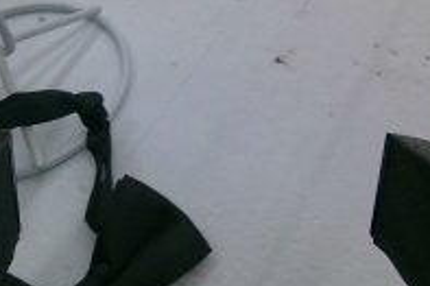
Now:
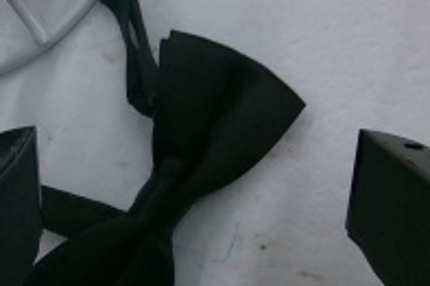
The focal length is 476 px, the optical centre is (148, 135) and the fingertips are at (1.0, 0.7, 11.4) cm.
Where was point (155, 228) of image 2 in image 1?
out of view
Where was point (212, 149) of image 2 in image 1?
[135, 265]
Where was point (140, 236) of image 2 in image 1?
out of view
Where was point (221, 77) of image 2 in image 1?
[154, 215]
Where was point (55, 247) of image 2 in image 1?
out of view
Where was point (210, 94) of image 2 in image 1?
[142, 225]
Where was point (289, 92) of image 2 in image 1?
[200, 238]
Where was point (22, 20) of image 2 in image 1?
[28, 148]
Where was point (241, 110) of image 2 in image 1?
[163, 241]
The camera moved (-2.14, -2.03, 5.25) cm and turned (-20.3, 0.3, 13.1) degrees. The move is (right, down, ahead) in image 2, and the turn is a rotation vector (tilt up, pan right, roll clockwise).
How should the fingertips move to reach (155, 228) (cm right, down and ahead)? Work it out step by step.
Match in image 1: out of view, so can't triangulate
Depth ≈ 14.3 cm
Right of the camera = (x − centre x) × depth / focal length = (155 − 148) × 14.3 / 476 = 0.2 cm
Down from the camera = (y − centre y) × depth / focal length = (228 − 135) × 14.3 / 476 = 2.8 cm
From the fingertips = (right, down, depth) − fingertips = (0.2, 2.8, 14.3) − (1.0, 0.7, 11.4) = (-0.8, 2.1, 2.9) cm
Is that point where the fingertips would close? no
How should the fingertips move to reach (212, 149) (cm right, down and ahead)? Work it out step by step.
Match in image 1: (135, 265)
Lens distortion: small
With the camera's turn undone = (135, 265) rotated by (20.3, -0.3, -13.1) degrees = (143, 94)
Parallax in x = 143 − 212 = -69 px
Pixels from centre = 143 − 148 = -5 px
Depth = (focal length × move right − pixels from centre × move ahead) / parallax = (476 × (-2.14) − (-5) × 5.25) / (-69) = (-1018.64 − (-26.25)) / (-69) = -992.39 / (-69) = 14.4 cm
Right of the camera = (x − centre x) × depth / focal length = (212 − 148) × 14.4 / 476 = 1.9 cm
Down from the camera = (y − centre y) × depth / focal length = (149 − 135) × 14.4 / 476 = 0.4 cm
From the fingertips = (right, down, depth) − fingertips = (1.9, 0.4, 14.4) − (1.0, 0.7, 11.4) = (0.9, -0.3, 3.0) cm
Is that point where the fingertips would close? no
